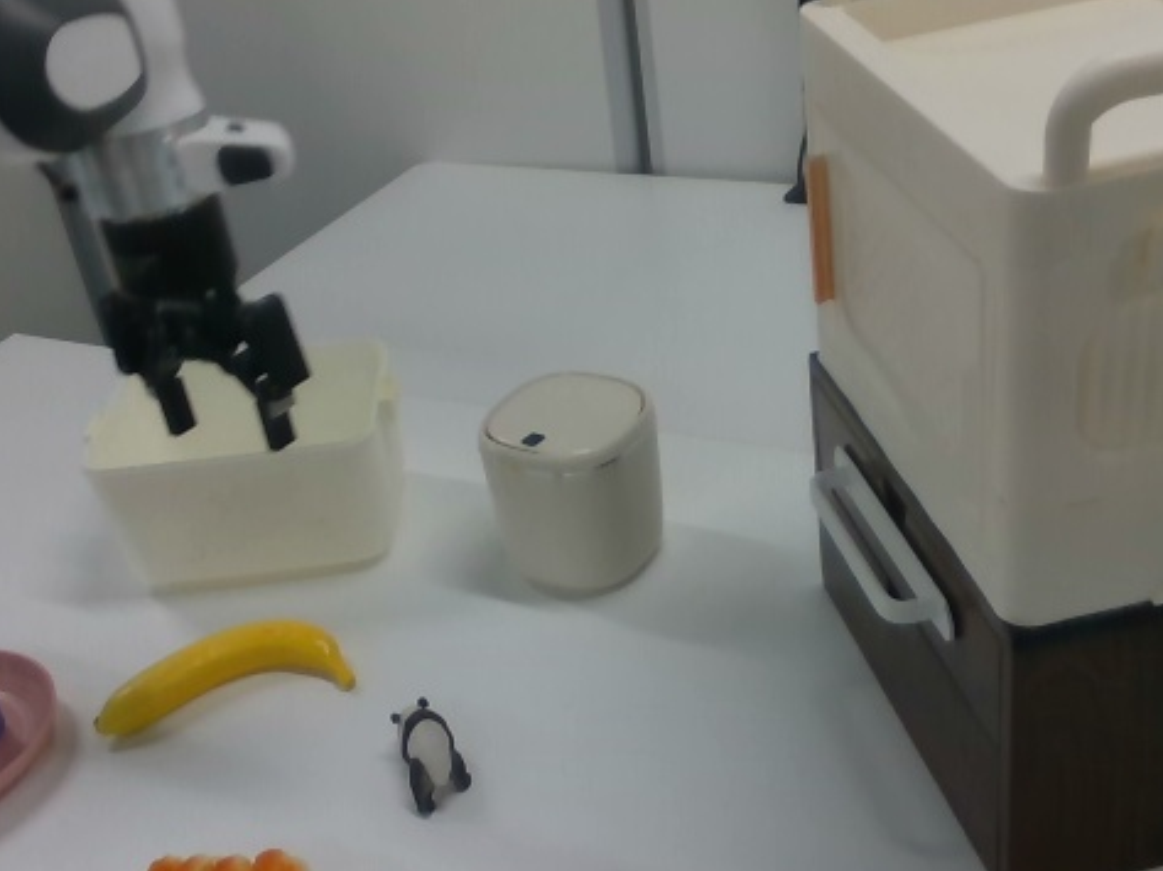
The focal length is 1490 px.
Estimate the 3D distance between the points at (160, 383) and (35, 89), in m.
0.271
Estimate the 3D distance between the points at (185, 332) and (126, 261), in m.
0.058
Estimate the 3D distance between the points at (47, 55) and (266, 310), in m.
0.207
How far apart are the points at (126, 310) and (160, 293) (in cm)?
8.4
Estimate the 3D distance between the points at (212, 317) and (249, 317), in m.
0.034
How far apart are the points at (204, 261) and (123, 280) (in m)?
0.053
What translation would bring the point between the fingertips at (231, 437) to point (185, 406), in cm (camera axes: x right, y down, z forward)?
-3.7, -2.3, 1.9
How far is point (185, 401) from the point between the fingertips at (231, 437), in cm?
4.8
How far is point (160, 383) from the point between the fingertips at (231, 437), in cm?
6.0
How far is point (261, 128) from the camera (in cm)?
91.6
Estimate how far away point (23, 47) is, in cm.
76.1
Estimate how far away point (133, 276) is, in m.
0.915
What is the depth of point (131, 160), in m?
0.871
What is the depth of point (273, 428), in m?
0.967
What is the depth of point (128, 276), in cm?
91.7
